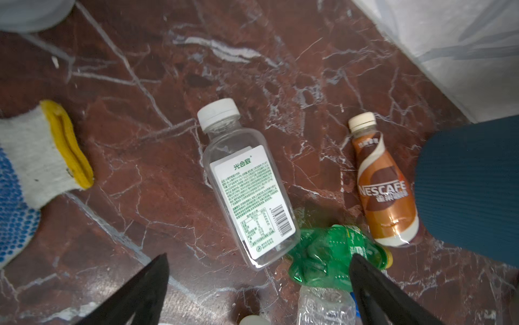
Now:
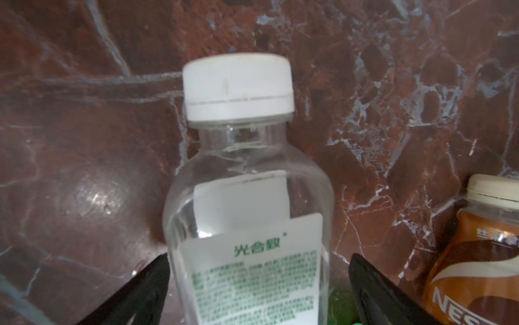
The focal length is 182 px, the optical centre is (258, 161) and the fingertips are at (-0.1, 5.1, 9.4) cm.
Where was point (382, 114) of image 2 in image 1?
[286, 107]
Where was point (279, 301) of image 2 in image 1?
[261, 190]
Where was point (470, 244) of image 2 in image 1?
[360, 153]
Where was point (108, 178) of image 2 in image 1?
[171, 173]
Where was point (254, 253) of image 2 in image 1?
[241, 166]
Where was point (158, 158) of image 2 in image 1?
[190, 157]
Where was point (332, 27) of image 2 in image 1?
[247, 81]
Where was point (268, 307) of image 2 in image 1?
[257, 194]
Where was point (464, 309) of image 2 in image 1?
[369, 186]
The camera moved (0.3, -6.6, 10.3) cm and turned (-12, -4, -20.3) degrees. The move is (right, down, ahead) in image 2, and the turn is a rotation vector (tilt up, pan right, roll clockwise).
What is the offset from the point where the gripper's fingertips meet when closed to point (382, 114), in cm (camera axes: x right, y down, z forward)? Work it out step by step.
Same point in image 1: (286, 107)
Lens distortion: small
Corrected for the turn = (286, 107) rotated by (12, 4, 20.3) degrees = (328, 79)
Disparity in x = 328 - 382 = -54 px
Pixels from centre = 328 - 258 = 70 px
Depth = (focal length · move right - pixels from centre · move ahead) / disparity = (182 · 0.3 - 70 · 10.3) / (-54) = (54.6 - 721) / (-54) = -666.4 / (-54) = 12.3 cm
Right of the camera ≈ 8.4 cm
Down from the camera ≈ -3.0 cm
From the fingertips = (right, down, depth) - fingertips = (8.4, -3.0, 12.3) - (-0.1, 5.1, 9.4) = (8.5, -8.1, 2.9) cm
Between the fingers? no
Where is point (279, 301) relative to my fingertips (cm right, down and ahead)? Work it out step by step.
Same point in image 1: (261, 190)
Lens distortion: small
Corrected for the turn = (261, 190) rotated by (12, 4, 20.3) degrees = (270, 154)
Disparity in y = 154 - 301 = -147 px
Pixels from centre = 154 - 161 = -7 px
Depth = (focal length · move down - pixels from centre · move ahead) / disparity = (182 · (-6.6) - (-7) · 10.3) / (-147) = (-1201.2 - (-72.1)) / (-147) = -1129.1 / (-147) = 7.7 cm
Right of the camera ≈ 0.9 cm
Down from the camera ≈ 5.5 cm
From the fingertips = (right, down, depth) - fingertips = (0.9, 5.5, 7.7) - (-0.1, 5.1, 9.4) = (1.0, 0.4, -1.7) cm
Between the fingers? yes
